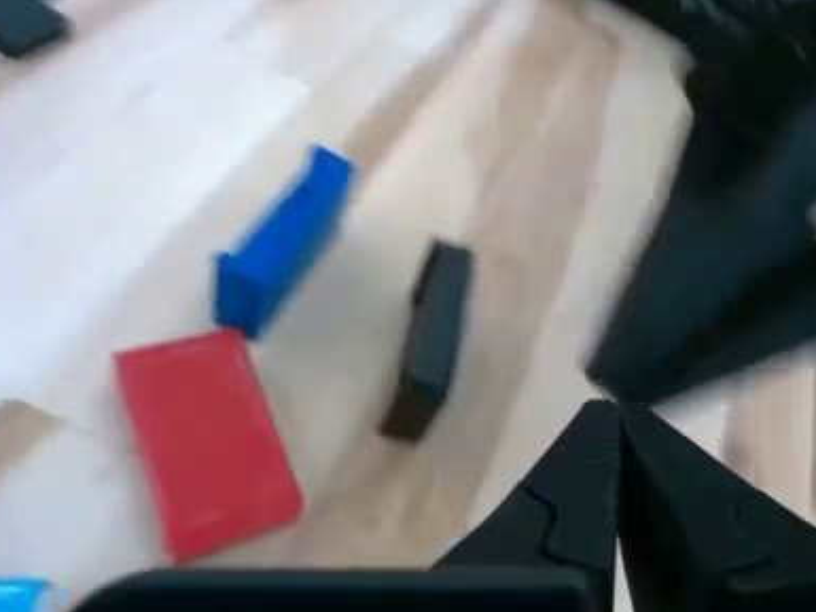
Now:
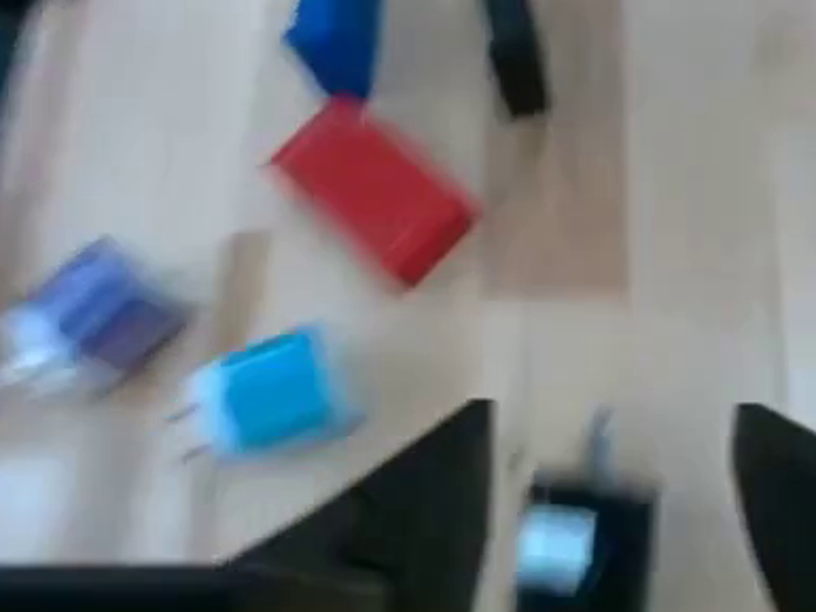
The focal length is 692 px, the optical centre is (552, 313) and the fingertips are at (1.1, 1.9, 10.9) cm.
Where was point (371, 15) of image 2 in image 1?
[300, 272]
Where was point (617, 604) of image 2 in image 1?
out of view
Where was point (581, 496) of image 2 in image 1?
out of view
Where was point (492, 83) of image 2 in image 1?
[384, 391]
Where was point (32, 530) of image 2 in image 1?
out of view
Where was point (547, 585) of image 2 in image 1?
out of view
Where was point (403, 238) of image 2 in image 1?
[205, 521]
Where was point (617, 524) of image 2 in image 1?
out of view
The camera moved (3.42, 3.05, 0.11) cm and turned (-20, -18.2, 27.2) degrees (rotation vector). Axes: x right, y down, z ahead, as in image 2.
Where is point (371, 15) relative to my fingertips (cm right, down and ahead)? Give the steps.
Match in image 1: (300, 272)
Lens distortion: small
Corrected for the turn = (300, 272) rotated by (20, 18.2, -27.2) degrees = (469, 105)
Shift in x = 469 - 371 = 98 px
Pixels from centre = 469 - 552 = -83 px
Depth = (focal length * move right - pixels from centre * move ahead) / shift = (692 * 3.42 - (-83) * 0.11) / 98 = (2366.64 - (-9.13)) / 98 = 2375.77 / 98 = 24.2 cm
Right of the camera = (x - centre x) * depth / focal length = (371 - 552) * 24.2 / 692 = -6.3 cm
Down from the camera = (y - centre y) * depth / focal length = (15 - 313) * 24.2 / 692 = -10.4 cm
From the fingertips = (right, down, depth) - fingertips = (-6.3, -10.4, 24.2) - (1.1, 1.9, 10.9) = (-7.4, -12.3, 13.3) cm
Between the fingers? no
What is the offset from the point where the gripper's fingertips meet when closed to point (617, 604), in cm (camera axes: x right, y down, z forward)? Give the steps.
Match in image 1: out of view, so can't triangulate
Depth ≈ 15.5 cm
Right of the camera = (x - centre x) * depth / focal length = (617 - 552) * 15.5 / 692 = 1.5 cm
Down from the camera = (y - centre y) * depth / focal length = (604 - 313) * 15.5 / 692 = 6.5 cm
From the fingertips = (right, down, depth) - fingertips = (1.5, 6.5, 15.5) - (1.1, 1.9, 10.9) = (0.4, 4.6, 4.6) cm
Between the fingers? no
